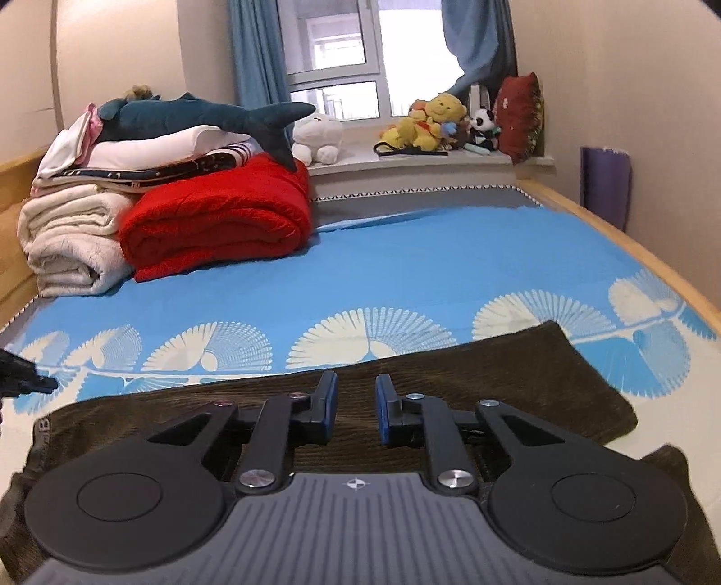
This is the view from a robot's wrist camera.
<question>What distance is the folded red blanket at pixel (216, 221) from the camera at? Measure in m.</question>
<answer>0.828 metres</answer>
<question>How far away does the purple mat at pixel (604, 185) sit from the point where this was shot? Measure in m.</question>
<answer>0.944 metres</answer>
<question>What is the direct line distance between the shark plush at pixel (198, 117) and the purple mat at pixel (604, 185)? Measure in m.</question>
<answer>1.425 metres</answer>
<question>Along the viewing direction, how far away is the shark plush at pixel (198, 117)? Measure in m.</question>
<answer>0.886 metres</answer>
<question>the blue-and-white bedsheet at pixel (406, 270) further from lens than point (541, 126)
Yes or no?</question>
<answer>no</answer>
<question>What's the z-distance of point (449, 163) from the camera? Measure in m.</question>
<answer>1.269 metres</answer>
<question>Find the depth of point (501, 381). Measure in m.</question>
<answer>0.441 metres</answer>
<question>how far is the blue-and-white bedsheet at pixel (406, 270) from the folded red blanket at pixel (216, 221) in real life
Measure in m.</question>
<answer>0.511 metres</answer>
